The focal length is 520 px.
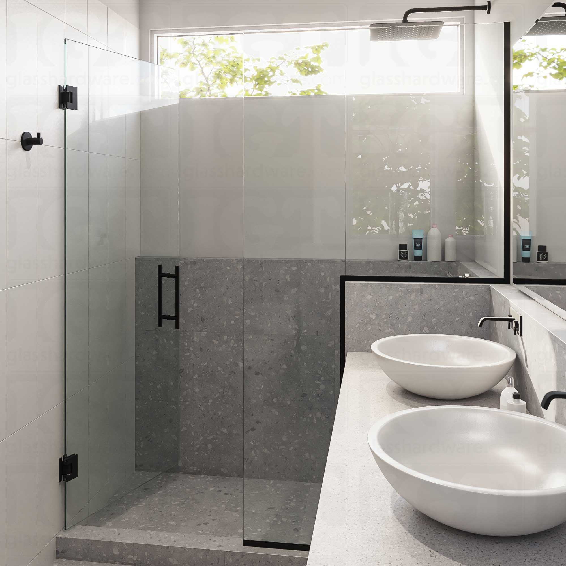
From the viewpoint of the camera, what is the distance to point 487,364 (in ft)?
5.22

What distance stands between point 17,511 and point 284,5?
271 centimetres

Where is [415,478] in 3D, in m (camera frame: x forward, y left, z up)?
(0.86, -0.22, -0.32)

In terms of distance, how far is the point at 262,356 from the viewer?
87.8 inches

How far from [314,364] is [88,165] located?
1.33m

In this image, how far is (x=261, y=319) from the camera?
2219 mm

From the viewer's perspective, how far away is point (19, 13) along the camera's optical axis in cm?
187

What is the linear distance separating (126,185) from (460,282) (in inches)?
63.6

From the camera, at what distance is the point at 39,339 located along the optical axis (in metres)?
2.06

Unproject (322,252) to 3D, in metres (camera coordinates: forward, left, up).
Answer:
(2.16, -0.16, 0.13)

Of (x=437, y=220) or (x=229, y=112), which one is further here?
(x=229, y=112)

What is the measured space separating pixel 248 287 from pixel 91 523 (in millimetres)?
1295

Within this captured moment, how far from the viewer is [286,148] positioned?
212 cm

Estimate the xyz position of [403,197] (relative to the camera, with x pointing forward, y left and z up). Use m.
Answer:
(2.12, -0.49, 0.35)

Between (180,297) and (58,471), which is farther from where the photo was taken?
(180,297)

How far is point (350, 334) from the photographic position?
2158 mm

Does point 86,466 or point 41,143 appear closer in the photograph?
point 41,143

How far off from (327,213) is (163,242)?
37.2 inches

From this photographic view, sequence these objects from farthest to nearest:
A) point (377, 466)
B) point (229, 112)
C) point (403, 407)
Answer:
point (229, 112), point (403, 407), point (377, 466)

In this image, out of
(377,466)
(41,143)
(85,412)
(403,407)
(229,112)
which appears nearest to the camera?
(377,466)

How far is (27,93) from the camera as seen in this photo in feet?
6.38

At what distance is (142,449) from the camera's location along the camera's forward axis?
2.66 metres

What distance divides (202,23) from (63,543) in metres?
2.69
